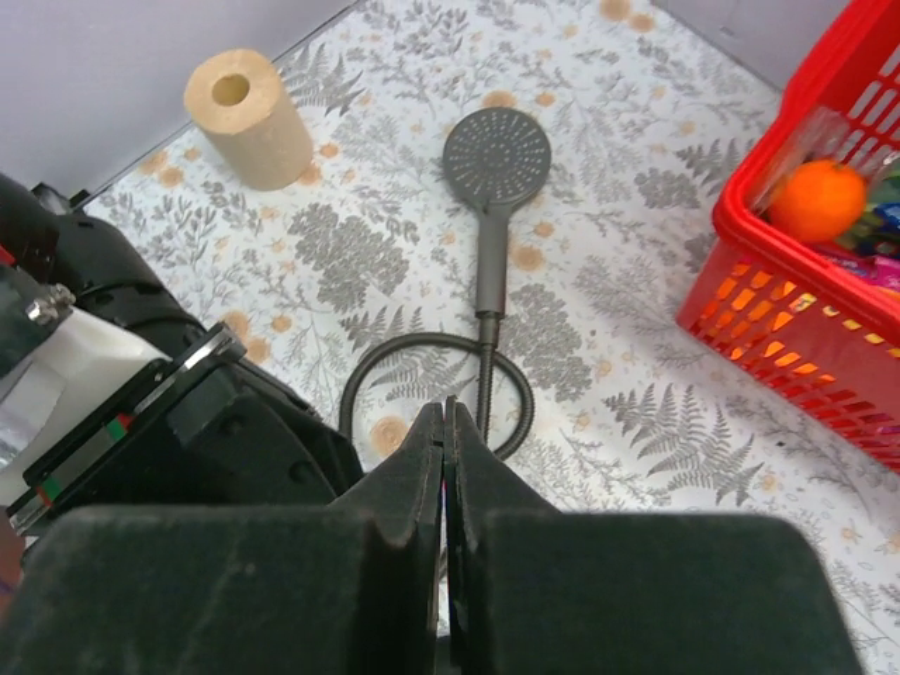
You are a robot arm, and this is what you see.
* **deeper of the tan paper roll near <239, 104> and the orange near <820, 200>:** The tan paper roll
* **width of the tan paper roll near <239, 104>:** 9.3 centimetres
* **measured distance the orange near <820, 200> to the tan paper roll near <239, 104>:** 55.8 centimetres
